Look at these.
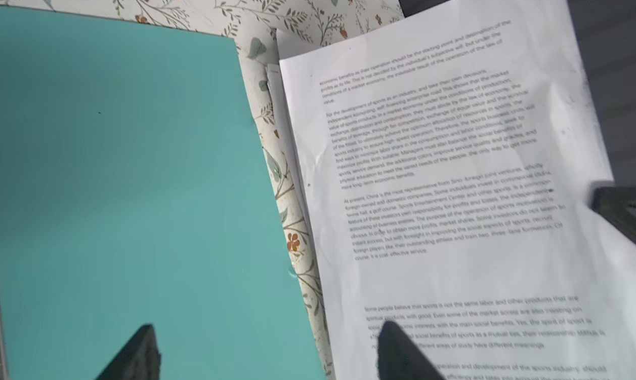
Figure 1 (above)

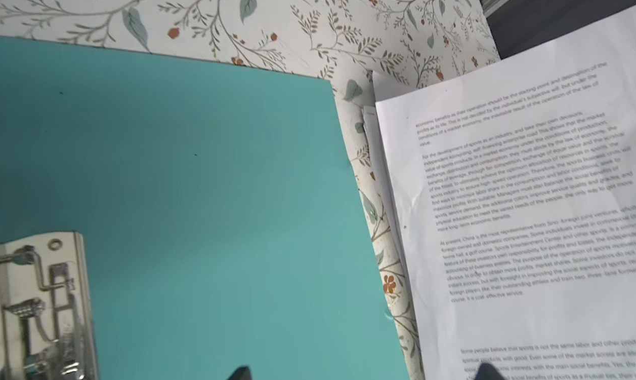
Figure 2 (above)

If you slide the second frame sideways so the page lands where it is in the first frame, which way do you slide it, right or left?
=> left
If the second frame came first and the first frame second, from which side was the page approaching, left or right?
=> right
